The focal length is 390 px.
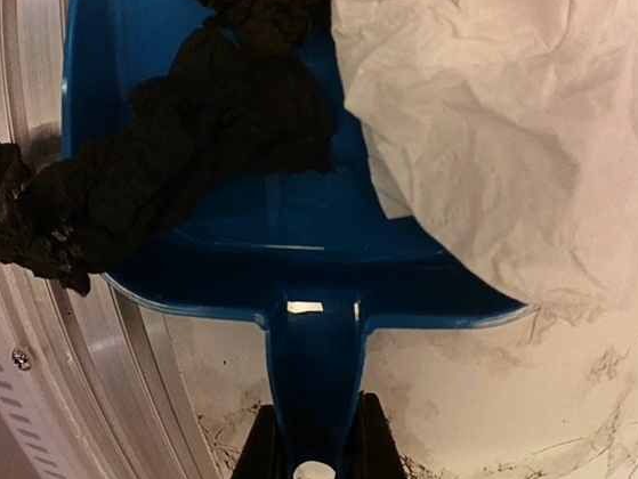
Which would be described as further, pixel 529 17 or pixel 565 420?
pixel 565 420

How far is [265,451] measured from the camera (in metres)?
0.072

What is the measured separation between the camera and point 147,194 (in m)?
0.069

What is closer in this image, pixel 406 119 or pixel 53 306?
pixel 406 119

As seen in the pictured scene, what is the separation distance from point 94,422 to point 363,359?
13.0 centimetres

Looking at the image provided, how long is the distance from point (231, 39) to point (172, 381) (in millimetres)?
107

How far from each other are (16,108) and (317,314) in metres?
0.113

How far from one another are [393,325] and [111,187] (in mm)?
60

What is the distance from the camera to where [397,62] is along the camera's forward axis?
63 mm

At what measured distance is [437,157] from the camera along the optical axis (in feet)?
0.210

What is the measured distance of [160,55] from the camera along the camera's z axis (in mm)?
86

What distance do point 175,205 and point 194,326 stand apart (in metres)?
0.050

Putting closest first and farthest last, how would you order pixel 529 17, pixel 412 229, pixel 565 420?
1. pixel 529 17
2. pixel 412 229
3. pixel 565 420

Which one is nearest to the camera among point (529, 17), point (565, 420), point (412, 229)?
point (529, 17)

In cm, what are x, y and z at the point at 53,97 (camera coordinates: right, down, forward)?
(-8.0, -4.2, 9.4)

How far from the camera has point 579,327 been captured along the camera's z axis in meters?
0.105

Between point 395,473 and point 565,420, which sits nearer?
point 395,473

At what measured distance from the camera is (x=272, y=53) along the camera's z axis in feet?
0.249

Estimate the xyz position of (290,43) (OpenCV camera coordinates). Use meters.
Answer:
(-0.006, -0.041, 0.075)

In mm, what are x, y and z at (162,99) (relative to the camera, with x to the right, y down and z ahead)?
(-31, -28, 72)

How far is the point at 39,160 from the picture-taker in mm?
101

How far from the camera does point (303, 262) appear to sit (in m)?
0.095
